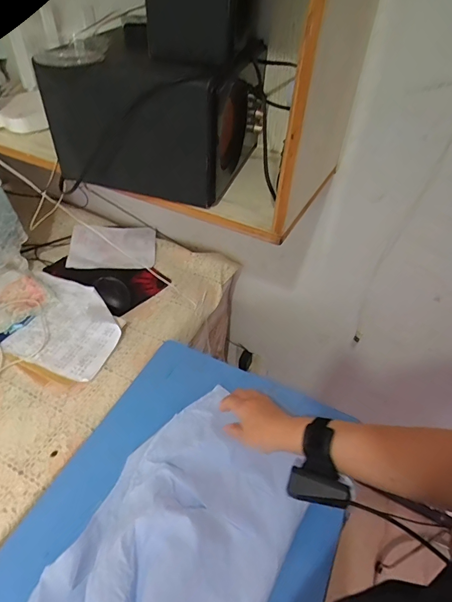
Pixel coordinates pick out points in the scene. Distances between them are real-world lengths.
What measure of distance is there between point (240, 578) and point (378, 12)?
77.2cm

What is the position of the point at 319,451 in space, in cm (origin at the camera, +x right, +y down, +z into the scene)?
(11.1, 17.9, 45.8)

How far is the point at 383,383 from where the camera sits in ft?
3.442

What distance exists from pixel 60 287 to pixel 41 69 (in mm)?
479

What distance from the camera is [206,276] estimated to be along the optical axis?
938mm

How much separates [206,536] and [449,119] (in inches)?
28.24

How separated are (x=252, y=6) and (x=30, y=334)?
711mm

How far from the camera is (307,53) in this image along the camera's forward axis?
380 mm

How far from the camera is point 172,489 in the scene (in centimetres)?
53.1

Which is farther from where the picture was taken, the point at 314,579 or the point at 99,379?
the point at 99,379

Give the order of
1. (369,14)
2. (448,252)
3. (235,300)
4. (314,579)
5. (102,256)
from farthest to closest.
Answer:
(235,300)
(102,256)
(448,252)
(369,14)
(314,579)

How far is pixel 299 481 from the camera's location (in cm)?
45.3

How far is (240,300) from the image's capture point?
1.081 metres

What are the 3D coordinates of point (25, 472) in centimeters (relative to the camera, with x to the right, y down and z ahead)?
(-30.7, 26.2, 59.1)

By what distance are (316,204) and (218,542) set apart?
24.21 inches

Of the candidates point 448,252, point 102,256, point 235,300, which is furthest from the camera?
point 235,300

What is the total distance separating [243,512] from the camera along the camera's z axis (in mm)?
523

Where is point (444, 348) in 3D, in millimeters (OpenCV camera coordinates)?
(498, 109, 878)

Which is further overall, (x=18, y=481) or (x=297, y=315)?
(x=297, y=315)

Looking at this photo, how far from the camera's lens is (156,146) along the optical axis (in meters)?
0.537

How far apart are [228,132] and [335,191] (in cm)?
25.5

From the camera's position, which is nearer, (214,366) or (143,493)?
(143,493)

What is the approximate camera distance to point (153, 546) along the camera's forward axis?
47.3 cm
